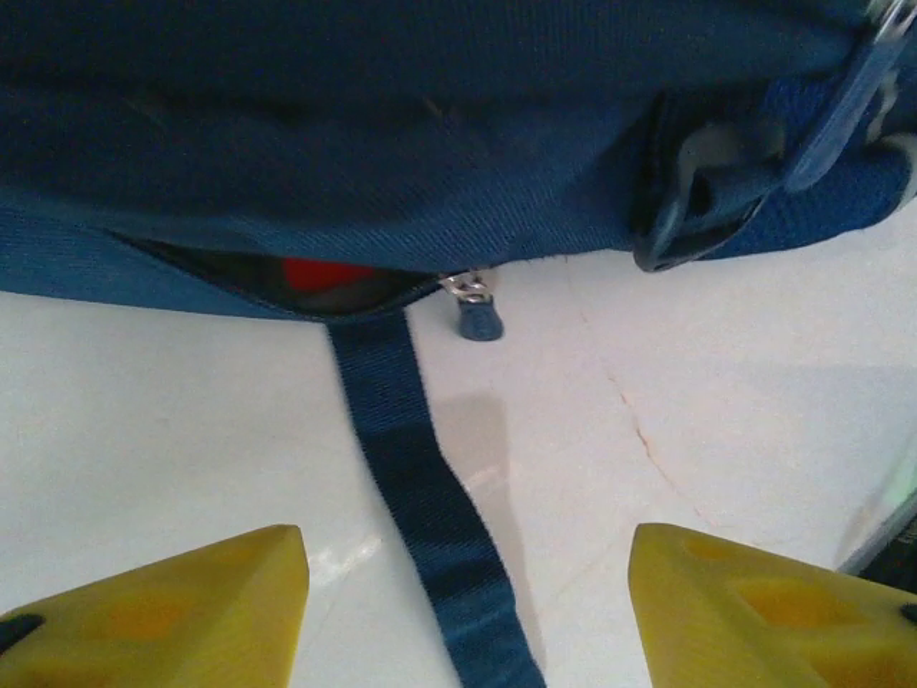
Would the tool's pointing direction hit within 0.021 m of the red packet?
No.
What forward distance along the gripper's axis separates the fingertips from the red packet?
Roughly 0.062 m.
Please report the distance between the fingertips and the loose navy webbing strap.
Around 0.073 m to the loose navy webbing strap.
